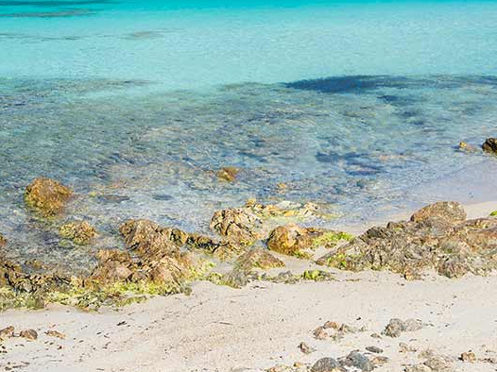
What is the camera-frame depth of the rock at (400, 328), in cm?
702.0
